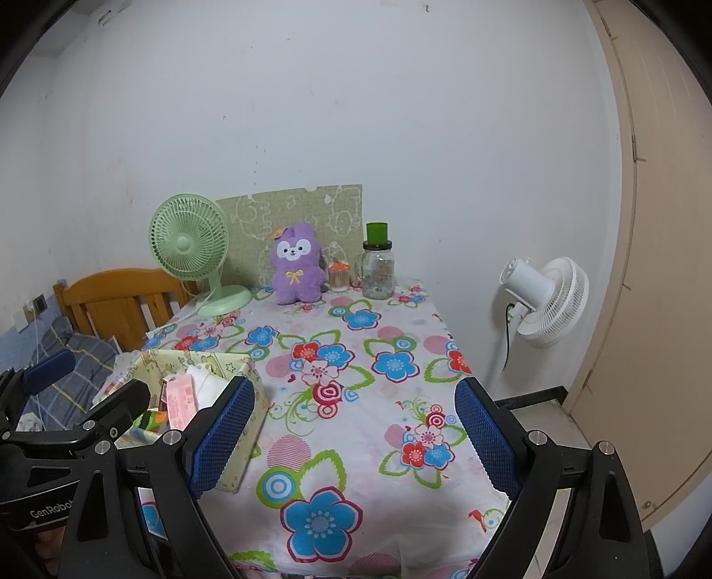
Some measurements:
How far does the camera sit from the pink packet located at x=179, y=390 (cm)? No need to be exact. The depth is 27 centimetres.
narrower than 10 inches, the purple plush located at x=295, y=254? yes
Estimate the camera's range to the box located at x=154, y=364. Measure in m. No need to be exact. Roughly 0.34 metres from the viewpoint.
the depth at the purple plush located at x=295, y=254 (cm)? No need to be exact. Roughly 68 centimetres from the viewpoint.
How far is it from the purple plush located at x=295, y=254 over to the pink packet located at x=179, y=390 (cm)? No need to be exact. About 47 centimetres apart.
